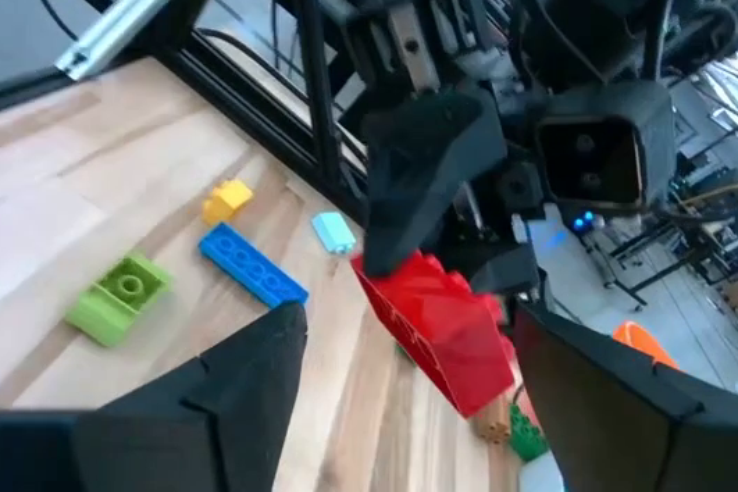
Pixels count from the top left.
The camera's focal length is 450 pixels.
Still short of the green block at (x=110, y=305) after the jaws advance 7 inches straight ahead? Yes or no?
No
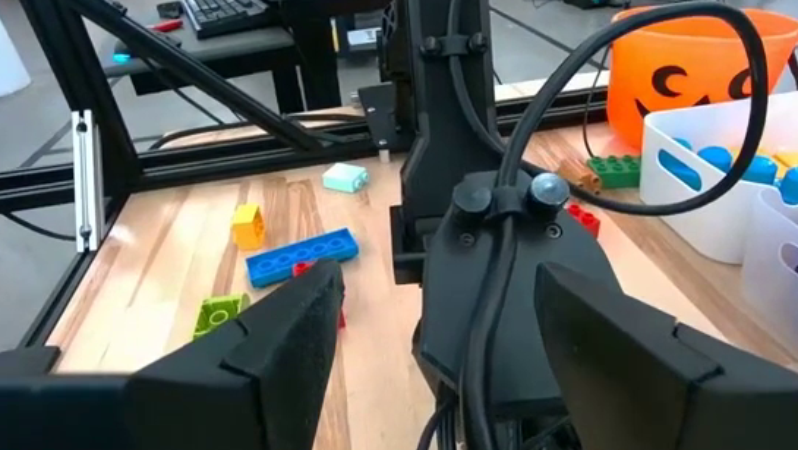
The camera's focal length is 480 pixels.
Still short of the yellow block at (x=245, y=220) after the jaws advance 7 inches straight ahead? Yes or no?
Yes
